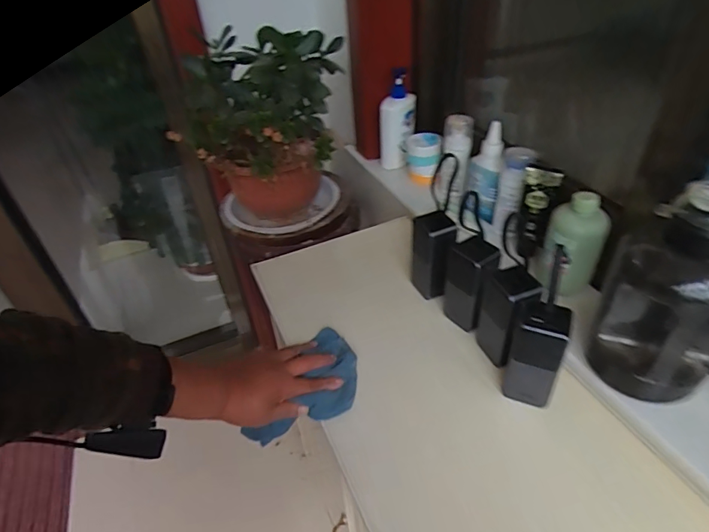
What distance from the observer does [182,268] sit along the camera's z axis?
1898 mm

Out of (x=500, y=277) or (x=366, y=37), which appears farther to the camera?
(x=366, y=37)

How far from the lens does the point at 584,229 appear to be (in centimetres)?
58.6

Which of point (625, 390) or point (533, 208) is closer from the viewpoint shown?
point (625, 390)

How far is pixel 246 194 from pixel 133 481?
947 millimetres

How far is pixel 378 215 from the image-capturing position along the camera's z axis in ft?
3.429

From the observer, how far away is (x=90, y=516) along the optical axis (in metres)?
1.214

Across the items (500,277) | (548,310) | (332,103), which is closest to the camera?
(548,310)

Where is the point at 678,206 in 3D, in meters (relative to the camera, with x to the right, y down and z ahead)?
(0.302, -0.056, 0.424)

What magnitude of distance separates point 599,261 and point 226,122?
63.4cm

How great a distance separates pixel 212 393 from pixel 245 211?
518 mm

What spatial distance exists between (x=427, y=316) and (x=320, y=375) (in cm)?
20.6

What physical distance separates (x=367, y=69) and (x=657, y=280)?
0.588 metres

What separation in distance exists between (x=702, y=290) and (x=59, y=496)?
1520 millimetres

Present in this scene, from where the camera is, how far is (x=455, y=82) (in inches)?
37.22

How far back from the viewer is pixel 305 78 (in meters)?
0.728

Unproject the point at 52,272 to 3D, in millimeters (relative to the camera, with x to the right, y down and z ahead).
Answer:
(-808, 18, 1215)

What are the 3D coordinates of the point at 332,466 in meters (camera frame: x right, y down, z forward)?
(-0.060, 0.553, 1.251)

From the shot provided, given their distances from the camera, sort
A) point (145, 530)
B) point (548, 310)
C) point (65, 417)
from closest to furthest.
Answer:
1. point (65, 417)
2. point (548, 310)
3. point (145, 530)

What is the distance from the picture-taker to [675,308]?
1.428 ft

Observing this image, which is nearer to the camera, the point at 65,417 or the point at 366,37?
the point at 65,417

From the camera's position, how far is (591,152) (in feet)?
2.476

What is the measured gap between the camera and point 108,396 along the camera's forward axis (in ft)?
1.288
